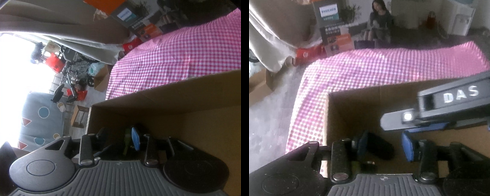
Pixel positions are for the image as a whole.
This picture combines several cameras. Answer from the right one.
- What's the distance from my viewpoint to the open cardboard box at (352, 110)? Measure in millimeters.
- Roughly 209 mm from the viewpoint.
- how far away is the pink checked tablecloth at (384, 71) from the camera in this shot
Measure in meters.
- It's 0.336 m away.
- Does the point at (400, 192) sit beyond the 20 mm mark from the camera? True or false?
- true
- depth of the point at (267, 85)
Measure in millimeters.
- Roughly 866 mm from the viewpoint.
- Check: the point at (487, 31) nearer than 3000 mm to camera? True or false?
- true
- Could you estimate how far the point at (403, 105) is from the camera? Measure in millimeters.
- Estimated at 213 mm.
